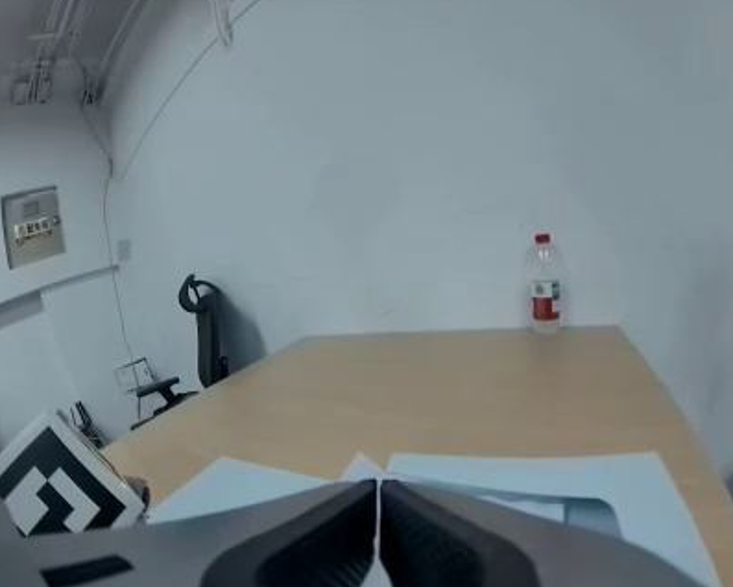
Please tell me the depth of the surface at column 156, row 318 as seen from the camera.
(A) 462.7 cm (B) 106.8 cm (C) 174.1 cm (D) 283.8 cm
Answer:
C
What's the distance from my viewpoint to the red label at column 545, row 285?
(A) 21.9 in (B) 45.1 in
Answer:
A
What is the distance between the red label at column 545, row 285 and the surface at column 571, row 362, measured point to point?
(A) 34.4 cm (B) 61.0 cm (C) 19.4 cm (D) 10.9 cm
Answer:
C
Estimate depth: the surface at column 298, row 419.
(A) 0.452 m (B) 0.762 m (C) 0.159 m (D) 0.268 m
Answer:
A
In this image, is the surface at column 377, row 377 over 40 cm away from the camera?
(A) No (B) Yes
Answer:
B
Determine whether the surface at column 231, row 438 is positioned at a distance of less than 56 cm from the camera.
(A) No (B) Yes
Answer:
B
